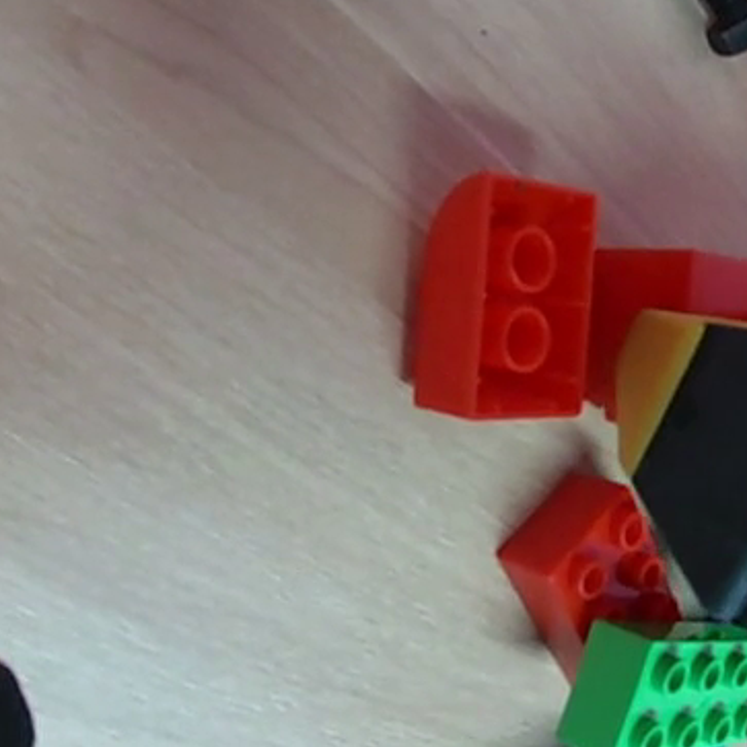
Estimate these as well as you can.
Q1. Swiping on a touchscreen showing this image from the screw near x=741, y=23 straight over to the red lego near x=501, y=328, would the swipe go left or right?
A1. left

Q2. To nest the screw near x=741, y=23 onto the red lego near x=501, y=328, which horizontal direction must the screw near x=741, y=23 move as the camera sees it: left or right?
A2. left

